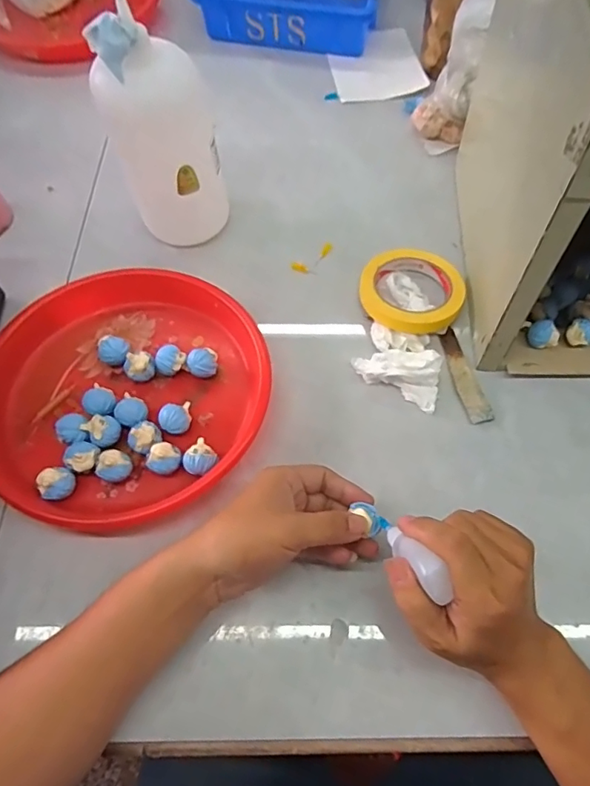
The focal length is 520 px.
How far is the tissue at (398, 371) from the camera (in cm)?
50.9
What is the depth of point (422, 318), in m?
0.536
